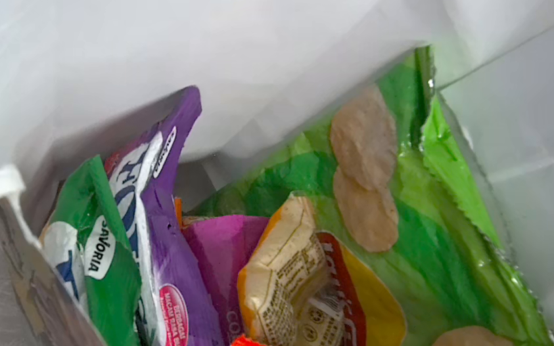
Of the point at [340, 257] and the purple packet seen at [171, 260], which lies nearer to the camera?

purple packet seen at [171, 260]

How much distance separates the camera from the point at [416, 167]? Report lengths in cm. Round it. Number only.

19

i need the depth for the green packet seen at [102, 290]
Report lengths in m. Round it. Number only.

0.13

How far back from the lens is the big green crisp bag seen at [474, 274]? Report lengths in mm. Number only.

187

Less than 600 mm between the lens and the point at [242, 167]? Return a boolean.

True

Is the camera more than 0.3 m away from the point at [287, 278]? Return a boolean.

False

